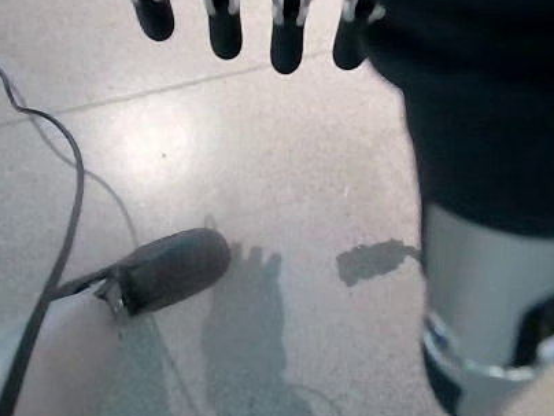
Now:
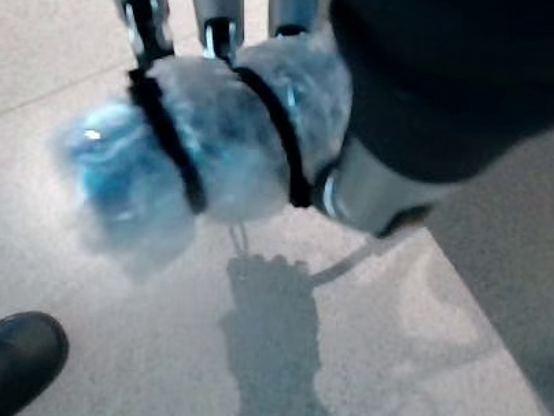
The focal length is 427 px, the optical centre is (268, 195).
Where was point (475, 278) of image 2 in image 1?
hidden
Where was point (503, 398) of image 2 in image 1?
[542, 397]
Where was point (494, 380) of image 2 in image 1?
[538, 381]
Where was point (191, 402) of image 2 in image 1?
[306, 326]
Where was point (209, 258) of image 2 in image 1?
[339, 225]
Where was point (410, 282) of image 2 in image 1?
hidden
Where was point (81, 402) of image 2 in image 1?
[232, 302]
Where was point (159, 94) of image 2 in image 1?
moved
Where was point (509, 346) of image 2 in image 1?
out of view
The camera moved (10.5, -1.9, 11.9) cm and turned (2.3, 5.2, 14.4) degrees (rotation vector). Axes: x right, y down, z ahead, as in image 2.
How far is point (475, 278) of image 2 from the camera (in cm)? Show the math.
Match in image 1: hidden, so can't triangulate
Depth by eye ≈ 45.5 cm
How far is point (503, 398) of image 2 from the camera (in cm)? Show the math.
Match in image 1: (542, 397)
Lens distortion: small
Corrected for the turn = (542, 397) rotated by (-2.3, -5.2, -14.4) degrees = (535, 339)
Disparity in y = 339 - 398 = -59 px
Pixels from centre = 339 - 195 = 144 px
Depth = (focal length × move down - pixels from centre × move ahead) / disparity = (427 × (-1.9) - 144 × 11.9) / (-59) = (-811.3 - 1713.6) / (-59) = -2524.9 / (-59) = 42.8 cm
